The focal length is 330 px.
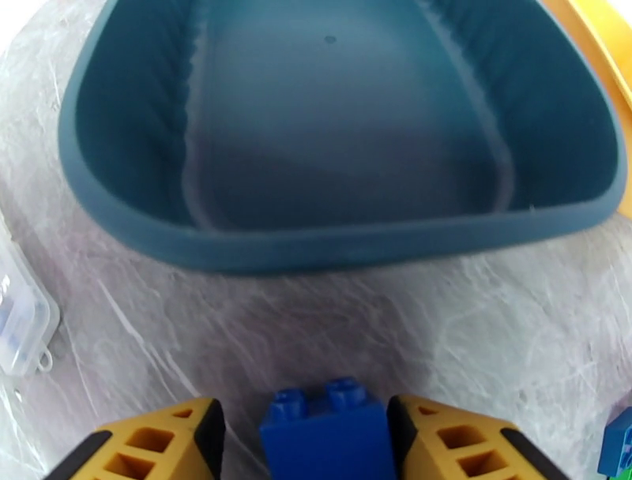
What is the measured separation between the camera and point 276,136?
12.4 cm

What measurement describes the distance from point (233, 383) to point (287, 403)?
0.033 m

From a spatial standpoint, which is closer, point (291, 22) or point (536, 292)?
point (536, 292)

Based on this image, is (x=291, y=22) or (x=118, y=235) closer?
(x=118, y=235)

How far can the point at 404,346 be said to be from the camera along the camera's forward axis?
0.108 metres

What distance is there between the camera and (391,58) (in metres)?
0.137

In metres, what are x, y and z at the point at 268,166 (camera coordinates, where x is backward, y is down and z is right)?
(-0.121, -0.030, -0.014)

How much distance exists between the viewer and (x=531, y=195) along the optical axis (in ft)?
0.343

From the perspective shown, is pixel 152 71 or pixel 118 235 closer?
pixel 118 235

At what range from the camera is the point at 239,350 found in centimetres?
10.6

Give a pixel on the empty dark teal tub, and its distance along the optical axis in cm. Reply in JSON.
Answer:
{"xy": [118, 212], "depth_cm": 4.8}

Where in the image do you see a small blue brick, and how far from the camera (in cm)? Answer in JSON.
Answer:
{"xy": [325, 429], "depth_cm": 7.0}

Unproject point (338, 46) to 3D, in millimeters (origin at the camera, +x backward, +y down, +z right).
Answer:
(-138, -97, 15)

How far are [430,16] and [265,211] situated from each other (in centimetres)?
15.3

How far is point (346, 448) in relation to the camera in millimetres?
68

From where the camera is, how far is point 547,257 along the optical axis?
11.7 centimetres

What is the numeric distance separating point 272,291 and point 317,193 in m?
0.038

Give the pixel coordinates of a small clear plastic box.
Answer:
[20, 316]

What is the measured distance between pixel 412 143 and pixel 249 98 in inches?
2.76

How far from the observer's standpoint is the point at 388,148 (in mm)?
124
